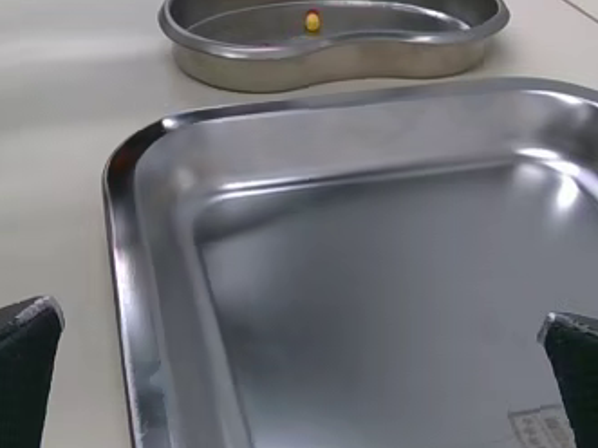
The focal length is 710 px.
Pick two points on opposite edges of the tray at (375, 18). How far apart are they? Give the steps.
Actual size ≈ 17.0 cm
Edges: (168, 37), (505, 7)
Apparent size = √((505 - 168)² + (37 - 7)²) = 338 px
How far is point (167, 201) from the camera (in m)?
0.25
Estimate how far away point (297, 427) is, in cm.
19.1
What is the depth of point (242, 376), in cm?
20.4
